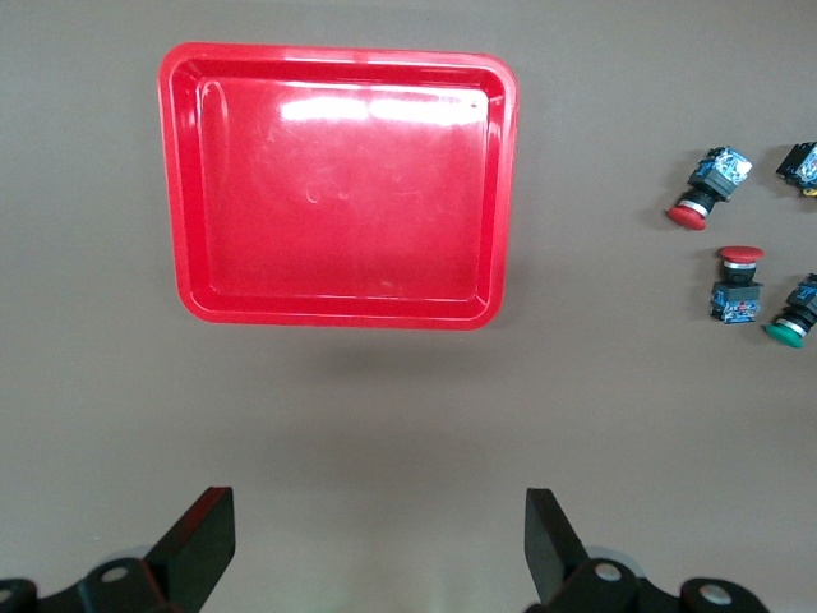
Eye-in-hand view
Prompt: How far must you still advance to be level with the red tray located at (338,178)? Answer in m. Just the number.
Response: 0.354

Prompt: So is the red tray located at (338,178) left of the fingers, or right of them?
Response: left

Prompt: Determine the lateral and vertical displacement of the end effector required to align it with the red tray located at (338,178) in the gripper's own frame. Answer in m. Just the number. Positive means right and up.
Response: (-0.065, 0.168)

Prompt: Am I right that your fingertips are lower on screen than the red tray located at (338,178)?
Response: yes

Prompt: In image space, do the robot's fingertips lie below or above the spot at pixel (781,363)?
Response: below

